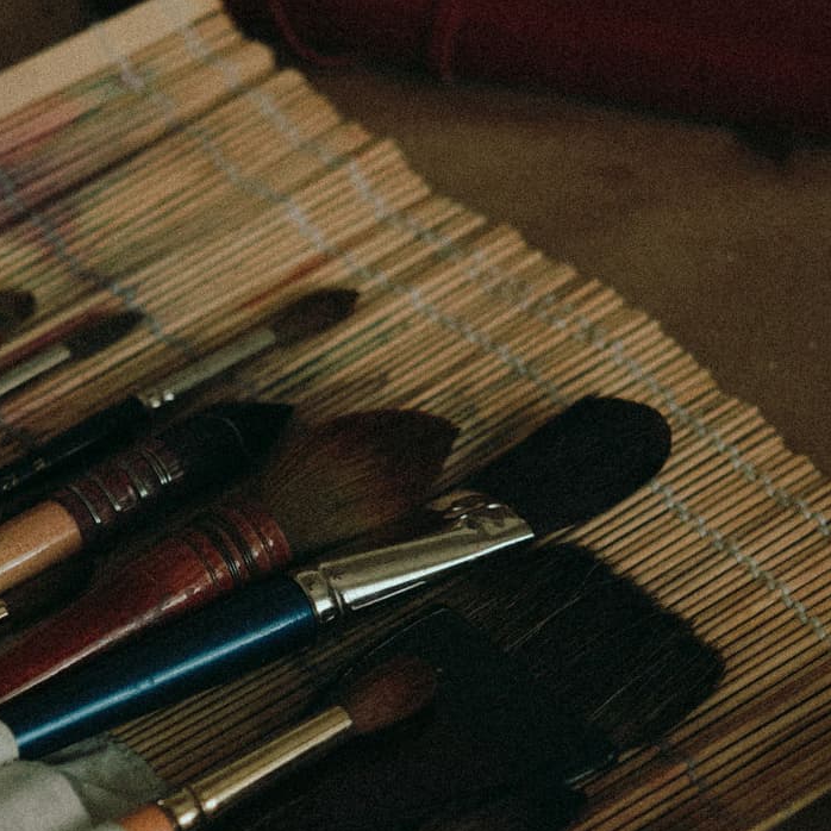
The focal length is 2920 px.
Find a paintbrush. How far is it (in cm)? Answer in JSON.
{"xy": [350, 586], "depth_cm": 52.3}
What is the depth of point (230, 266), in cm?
60.6
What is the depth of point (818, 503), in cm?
55.4
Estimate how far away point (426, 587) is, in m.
0.530
